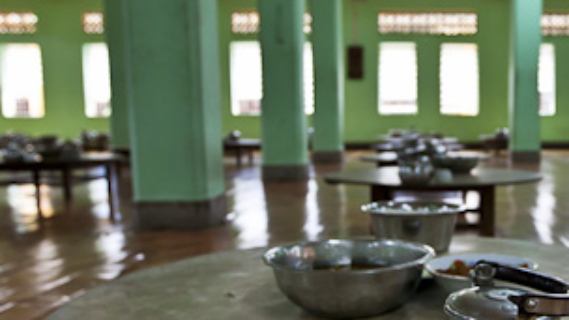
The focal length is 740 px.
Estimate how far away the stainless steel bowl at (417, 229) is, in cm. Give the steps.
Endpoints: (363, 206), (455, 230)
Physical size: about 22.9 cm
Size in the image = sqrt((455 - 363)^2 + (230 - 206)^2) = 95 px
Depth = focal length * physical size / size in the image = 740 * 22.9 / 95 = 178.4 cm
